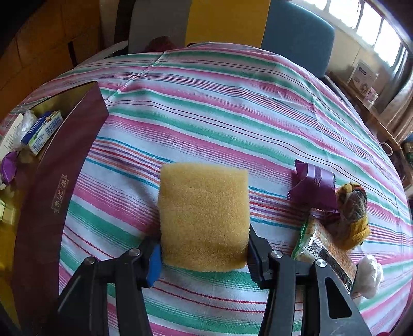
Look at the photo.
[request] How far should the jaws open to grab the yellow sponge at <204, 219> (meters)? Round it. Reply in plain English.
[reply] About 0.06 m, judging by the image.
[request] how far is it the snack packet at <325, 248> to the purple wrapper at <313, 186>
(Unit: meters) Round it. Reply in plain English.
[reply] Roughly 0.06 m in a straight line.
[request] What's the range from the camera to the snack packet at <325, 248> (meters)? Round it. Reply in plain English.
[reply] The depth is 0.10 m.
